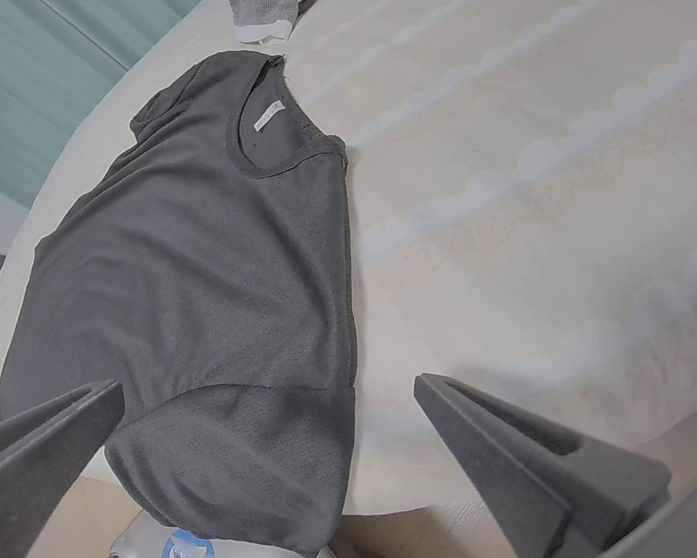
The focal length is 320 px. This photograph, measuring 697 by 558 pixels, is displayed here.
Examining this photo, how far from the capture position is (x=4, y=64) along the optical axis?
0.83m

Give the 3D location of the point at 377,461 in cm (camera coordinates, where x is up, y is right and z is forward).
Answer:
(-7.3, 1.5, 12.7)

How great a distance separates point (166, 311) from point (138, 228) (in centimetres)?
13.8

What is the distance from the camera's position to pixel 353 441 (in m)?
0.13

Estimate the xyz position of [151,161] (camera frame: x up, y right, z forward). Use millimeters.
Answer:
(143, -241, 328)

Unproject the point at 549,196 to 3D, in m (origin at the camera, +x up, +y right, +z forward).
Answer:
(0.031, 0.086, 0.127)

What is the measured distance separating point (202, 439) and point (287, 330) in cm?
7.2

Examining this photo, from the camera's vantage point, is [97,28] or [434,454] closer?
[434,454]

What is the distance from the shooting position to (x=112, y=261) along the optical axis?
0.28m

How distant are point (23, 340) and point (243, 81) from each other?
518 millimetres

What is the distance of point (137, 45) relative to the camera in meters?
1.11

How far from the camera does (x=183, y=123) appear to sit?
319mm

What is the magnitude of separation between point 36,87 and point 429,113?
2.21 metres

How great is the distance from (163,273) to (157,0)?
1657mm

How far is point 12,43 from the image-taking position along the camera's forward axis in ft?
2.53

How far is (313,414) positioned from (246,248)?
0.10m

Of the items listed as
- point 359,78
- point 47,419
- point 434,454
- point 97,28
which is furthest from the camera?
point 97,28

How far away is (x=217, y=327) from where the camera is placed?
17.3 centimetres

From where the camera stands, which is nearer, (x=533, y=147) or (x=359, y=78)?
(x=533, y=147)

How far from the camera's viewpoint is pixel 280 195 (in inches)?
7.73

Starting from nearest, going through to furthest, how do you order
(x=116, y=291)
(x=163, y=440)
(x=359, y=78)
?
(x=163, y=440)
(x=359, y=78)
(x=116, y=291)

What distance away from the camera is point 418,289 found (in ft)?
0.46

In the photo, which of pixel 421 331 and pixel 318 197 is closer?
pixel 421 331
